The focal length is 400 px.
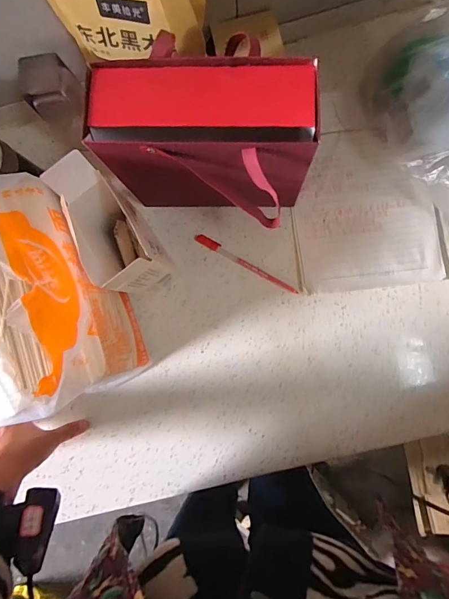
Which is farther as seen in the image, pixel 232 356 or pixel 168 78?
pixel 232 356

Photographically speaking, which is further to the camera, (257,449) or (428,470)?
(428,470)

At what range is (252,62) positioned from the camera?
35.7 centimetres

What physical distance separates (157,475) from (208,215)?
1.202 ft

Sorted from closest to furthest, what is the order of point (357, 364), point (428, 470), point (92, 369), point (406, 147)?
point (92, 369) → point (406, 147) → point (357, 364) → point (428, 470)

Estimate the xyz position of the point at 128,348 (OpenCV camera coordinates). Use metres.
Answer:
(-0.117, 0.058, 0.483)

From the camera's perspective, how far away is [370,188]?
21.42 inches

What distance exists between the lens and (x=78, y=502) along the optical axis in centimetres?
56.0

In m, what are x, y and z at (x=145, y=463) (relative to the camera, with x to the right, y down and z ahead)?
(-0.109, 0.224, 0.557)

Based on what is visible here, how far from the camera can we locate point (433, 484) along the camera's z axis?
946mm

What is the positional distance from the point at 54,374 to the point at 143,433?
245mm

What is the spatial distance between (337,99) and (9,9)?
0.413m

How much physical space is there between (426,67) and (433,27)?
3.9 centimetres

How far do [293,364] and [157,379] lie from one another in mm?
188

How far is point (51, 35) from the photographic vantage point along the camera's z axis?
433mm

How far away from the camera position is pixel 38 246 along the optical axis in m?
0.386

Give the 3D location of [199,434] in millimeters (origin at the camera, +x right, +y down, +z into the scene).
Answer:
(-34, 183, 551)

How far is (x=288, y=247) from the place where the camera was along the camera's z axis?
0.553 meters

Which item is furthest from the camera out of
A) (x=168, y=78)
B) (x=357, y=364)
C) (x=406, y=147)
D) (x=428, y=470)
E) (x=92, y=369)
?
(x=428, y=470)

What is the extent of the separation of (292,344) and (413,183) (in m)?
0.276

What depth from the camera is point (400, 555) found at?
0.310 metres

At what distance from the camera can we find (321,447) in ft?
1.785

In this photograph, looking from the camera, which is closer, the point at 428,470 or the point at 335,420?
the point at 335,420
